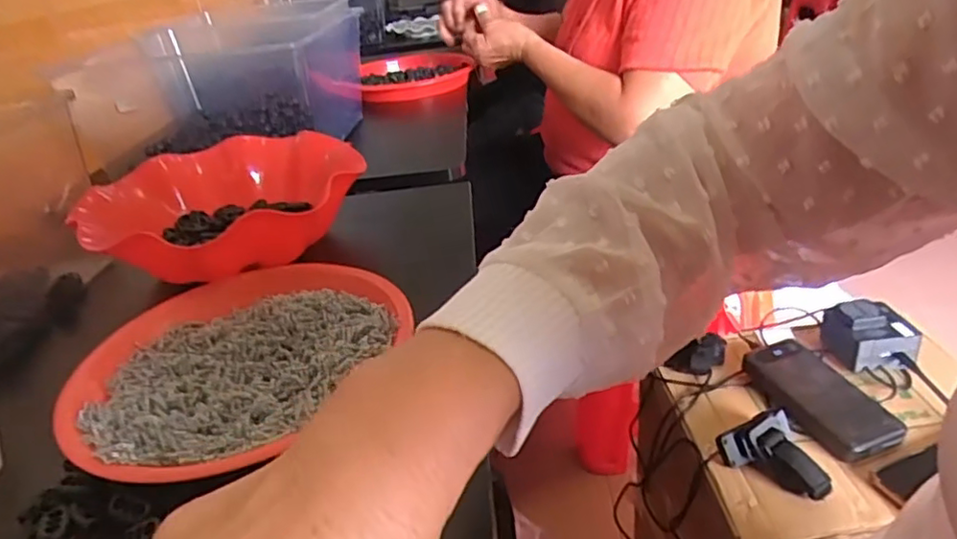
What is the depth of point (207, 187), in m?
0.506
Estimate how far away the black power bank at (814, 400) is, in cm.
65.6
